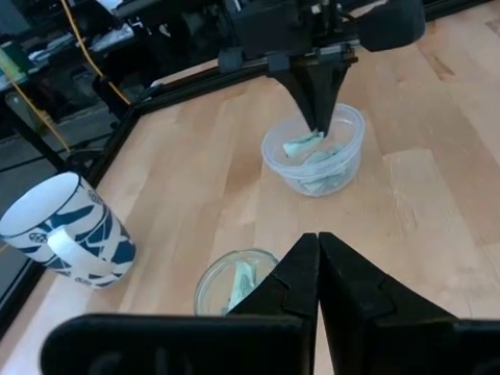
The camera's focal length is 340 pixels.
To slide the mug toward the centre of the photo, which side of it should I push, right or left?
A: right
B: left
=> B
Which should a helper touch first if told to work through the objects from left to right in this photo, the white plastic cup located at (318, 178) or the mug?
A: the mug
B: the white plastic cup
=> A
